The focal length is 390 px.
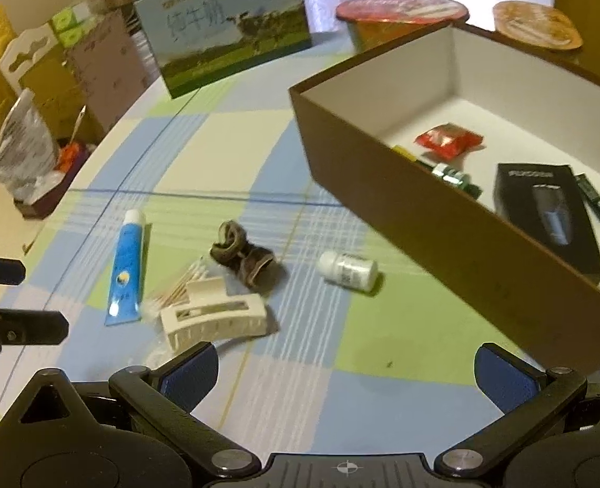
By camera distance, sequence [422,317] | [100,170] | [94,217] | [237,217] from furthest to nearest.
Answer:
[100,170], [94,217], [237,217], [422,317]

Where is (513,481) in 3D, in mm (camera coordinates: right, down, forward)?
(31, 36, 44)

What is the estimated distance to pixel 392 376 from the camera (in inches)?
11.02

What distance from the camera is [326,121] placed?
31.5 centimetres

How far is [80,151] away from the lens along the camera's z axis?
1.029 m

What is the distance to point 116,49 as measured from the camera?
1.151 meters

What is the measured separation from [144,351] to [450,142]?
14.56 inches

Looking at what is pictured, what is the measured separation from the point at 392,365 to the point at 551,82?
33.8 centimetres

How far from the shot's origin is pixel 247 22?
576mm

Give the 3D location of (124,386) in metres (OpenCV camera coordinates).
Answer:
(-0.042, 0.033, 0.081)

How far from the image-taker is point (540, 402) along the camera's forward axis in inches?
2.60

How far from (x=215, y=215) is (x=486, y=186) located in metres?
0.295

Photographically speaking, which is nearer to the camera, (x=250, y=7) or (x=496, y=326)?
(x=496, y=326)

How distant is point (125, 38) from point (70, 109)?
35.9 centimetres

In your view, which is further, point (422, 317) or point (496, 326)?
point (422, 317)

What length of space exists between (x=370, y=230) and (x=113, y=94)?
1.193m

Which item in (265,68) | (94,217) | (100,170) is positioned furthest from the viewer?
(265,68)

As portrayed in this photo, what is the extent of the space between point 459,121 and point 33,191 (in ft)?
3.735

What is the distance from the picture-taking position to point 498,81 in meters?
0.397

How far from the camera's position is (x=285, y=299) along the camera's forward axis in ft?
1.138

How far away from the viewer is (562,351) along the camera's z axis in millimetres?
213

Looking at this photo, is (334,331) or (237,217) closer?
(334,331)

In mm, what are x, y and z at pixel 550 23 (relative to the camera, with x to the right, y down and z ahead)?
(352, -325, 414)
